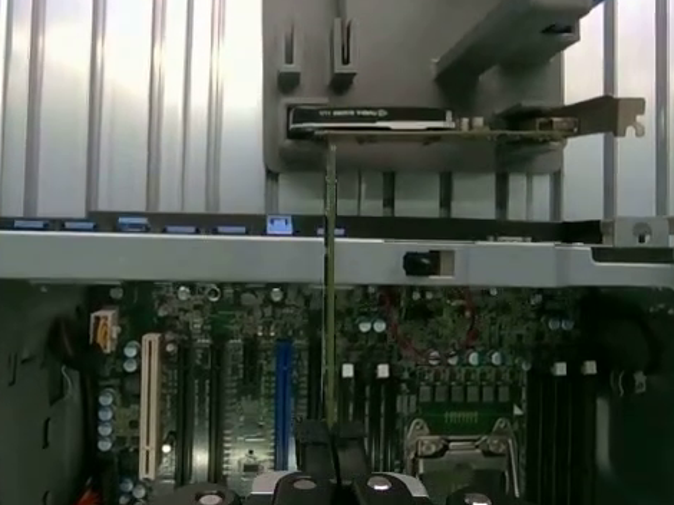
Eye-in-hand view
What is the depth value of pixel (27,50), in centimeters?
35.2 cm

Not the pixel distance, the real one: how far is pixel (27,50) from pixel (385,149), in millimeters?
245 mm

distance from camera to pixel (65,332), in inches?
11.4 in

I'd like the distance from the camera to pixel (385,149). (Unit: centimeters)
37.6 cm

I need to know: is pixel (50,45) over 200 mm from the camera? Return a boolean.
true

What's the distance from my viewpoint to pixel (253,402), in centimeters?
36.2 cm

